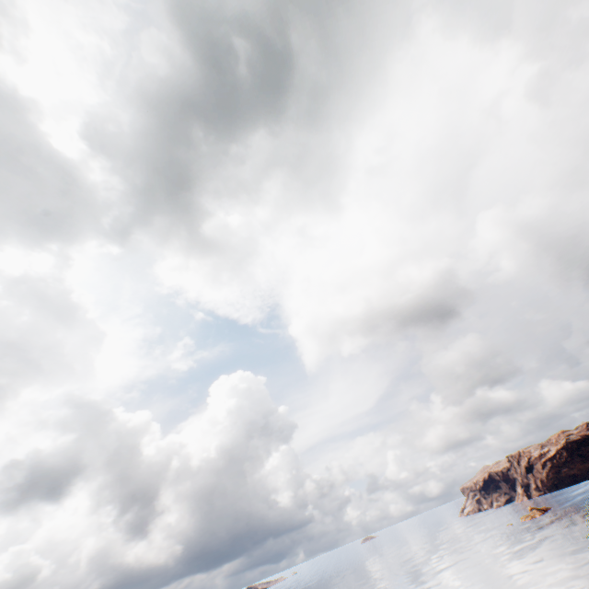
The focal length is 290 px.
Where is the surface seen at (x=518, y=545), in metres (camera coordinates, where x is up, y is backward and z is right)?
(-51.49, -60.47, 46.01)

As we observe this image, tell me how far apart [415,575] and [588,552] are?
143 ft

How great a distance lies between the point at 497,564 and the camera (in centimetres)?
5381

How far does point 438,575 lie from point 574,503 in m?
44.5

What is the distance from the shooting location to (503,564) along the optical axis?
52375 millimetres

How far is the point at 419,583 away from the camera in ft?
205

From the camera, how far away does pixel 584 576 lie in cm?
3594

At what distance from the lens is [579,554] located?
4312cm

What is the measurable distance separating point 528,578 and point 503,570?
9.71 m

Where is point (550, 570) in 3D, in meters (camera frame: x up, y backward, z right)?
(-39.25, -41.94, 36.50)

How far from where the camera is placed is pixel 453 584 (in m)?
52.8

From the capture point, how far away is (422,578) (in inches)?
2581

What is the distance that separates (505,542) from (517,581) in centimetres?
3207

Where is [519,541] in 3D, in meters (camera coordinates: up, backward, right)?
(-52.78, -62.91, 48.06)

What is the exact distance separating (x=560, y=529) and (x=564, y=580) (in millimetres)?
31589

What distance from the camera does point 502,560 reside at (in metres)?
55.4

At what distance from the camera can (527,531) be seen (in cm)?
6831
